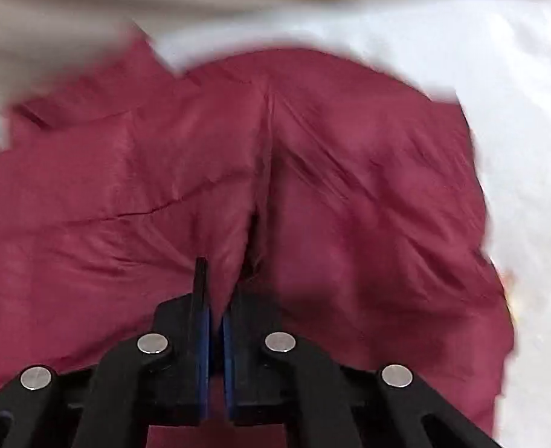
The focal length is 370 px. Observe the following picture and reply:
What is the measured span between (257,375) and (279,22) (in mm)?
279

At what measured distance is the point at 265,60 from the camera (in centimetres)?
20.9

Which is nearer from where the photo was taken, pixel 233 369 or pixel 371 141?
pixel 233 369

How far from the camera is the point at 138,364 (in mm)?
73

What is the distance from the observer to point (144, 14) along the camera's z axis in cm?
25.4

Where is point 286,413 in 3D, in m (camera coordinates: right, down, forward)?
(0.004, 0.041, 0.074)

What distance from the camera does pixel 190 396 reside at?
72 millimetres

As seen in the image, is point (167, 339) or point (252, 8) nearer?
point (167, 339)

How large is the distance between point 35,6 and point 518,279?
0.382 metres

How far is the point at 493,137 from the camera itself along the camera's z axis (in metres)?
0.197

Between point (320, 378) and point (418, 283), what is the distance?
8.6 cm

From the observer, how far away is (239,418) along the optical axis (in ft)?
0.247

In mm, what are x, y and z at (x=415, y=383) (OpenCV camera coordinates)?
(32, 36, 75)

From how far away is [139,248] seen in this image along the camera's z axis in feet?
0.538

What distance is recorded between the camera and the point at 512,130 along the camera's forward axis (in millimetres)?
195

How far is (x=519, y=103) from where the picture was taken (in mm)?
202

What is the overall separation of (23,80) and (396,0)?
35.7 cm

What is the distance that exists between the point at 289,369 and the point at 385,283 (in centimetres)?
8.2

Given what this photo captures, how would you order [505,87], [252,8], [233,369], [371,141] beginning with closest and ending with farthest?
[233,369] → [371,141] → [505,87] → [252,8]

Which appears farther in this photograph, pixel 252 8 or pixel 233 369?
pixel 252 8

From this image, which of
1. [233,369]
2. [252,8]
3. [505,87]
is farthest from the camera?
[252,8]

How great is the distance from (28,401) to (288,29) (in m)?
0.296

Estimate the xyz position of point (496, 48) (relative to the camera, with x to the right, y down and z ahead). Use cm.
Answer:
(17.6, -12.4, 22.6)
